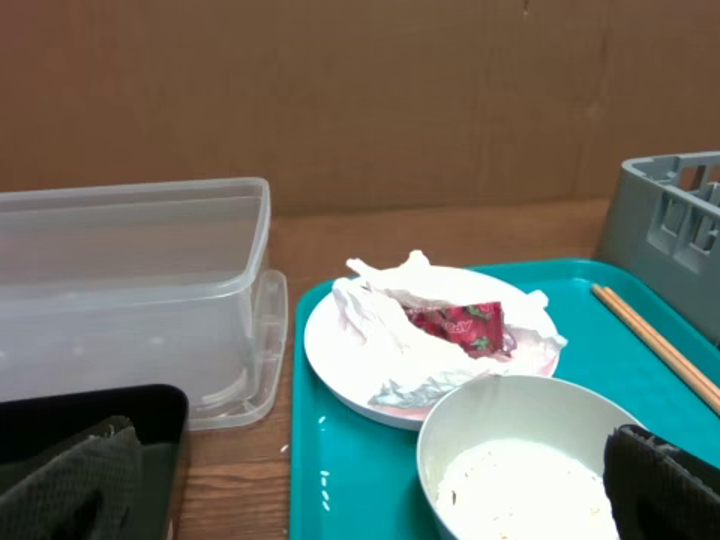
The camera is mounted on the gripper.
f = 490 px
Question: what is distance of point (443, 110) to the camera
(A) 340mm
(B) 941mm
(C) 205mm
(D) 566mm
Answer: D

Question: Along the viewing direction, how far away is point (498, 365)?
(A) 192mm
(B) 498mm
(C) 802mm
(D) 309mm
Answer: D

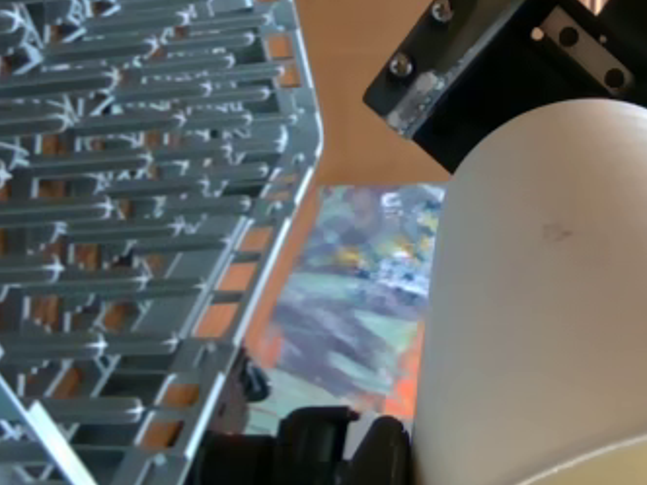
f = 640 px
Question: what is distance of point (451, 119) to the camera
(A) 305mm
(B) 199mm
Answer: B

Question: Along the viewing direction, how far away is point (80, 186)?
(A) 468mm
(B) 226mm
Answer: A

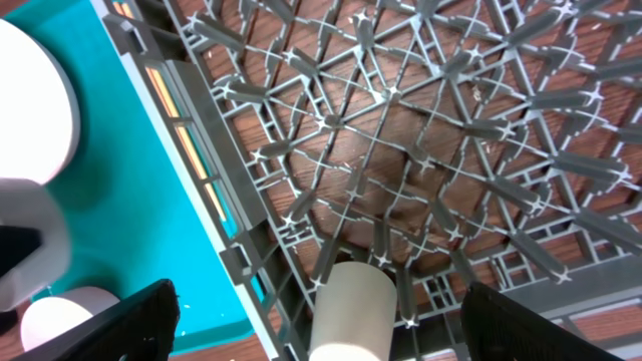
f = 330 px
Question: what is distance of point (150, 29) to the camera
(A) 269mm
(B) 2187mm
(C) 1088mm
(D) 541mm
Answer: A

Question: Along the viewing direction, how far away is point (312, 170)?
(A) 317mm
(B) 198mm
(C) 509mm
Answer: A

